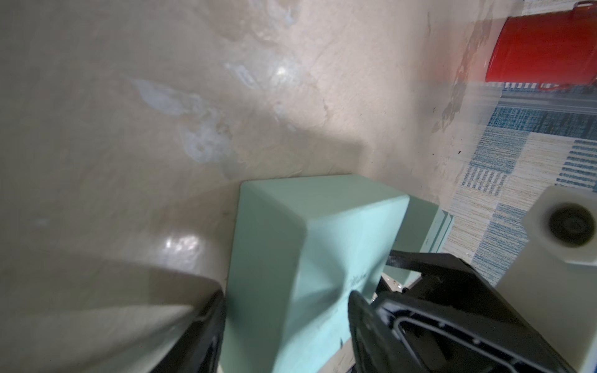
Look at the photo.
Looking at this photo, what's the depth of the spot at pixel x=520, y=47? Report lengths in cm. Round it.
31 cm
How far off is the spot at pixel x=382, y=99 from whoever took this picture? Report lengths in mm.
135 mm
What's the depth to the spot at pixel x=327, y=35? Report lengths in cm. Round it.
9 cm
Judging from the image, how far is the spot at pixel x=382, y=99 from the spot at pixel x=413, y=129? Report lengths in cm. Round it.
8 cm
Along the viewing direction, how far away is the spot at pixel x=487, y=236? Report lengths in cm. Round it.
61 cm
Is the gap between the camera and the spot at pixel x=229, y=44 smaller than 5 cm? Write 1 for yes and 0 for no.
0
